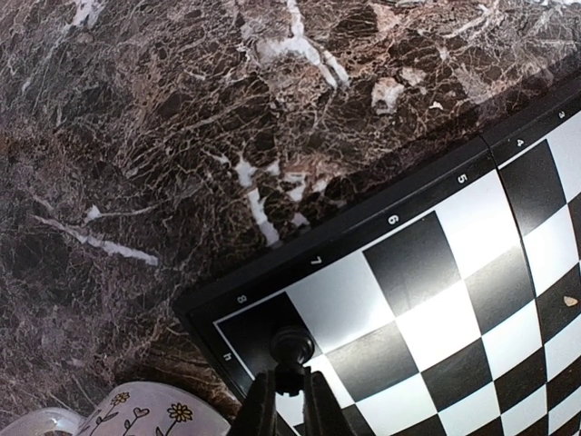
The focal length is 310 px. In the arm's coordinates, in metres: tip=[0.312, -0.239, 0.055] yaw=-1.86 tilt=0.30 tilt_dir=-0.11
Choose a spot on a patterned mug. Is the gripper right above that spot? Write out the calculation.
Patterned mug: at (138, 408)
Going straight down, the gripper lands at: (292, 361)
Gap right in the image ≈ -0.072 m
Gap up in the image ≈ -0.035 m
Image right, in the arm's axes = (cos(yaw), sin(yaw)) = (cos(-1.86), sin(-1.86)) = (-0.285, -0.958)
Image up, in the arm's axes = (-sin(yaw), cos(yaw)) = (0.958, -0.285)
Move = gap right * image right + gap up * image up = -0.072 * (-0.285, -0.958) + (-0.035) * (0.958, -0.285) = (-0.013, 0.079) m
New position = tip + move = (0.312, -0.239) + (-0.013, 0.079) = (0.299, -0.160) m
Distance to move = sqrt((-0.013)^2 + 0.079^2) = 0.080 m
Lined up (within 0.02 m)? 0.080 >= 0.02, so no
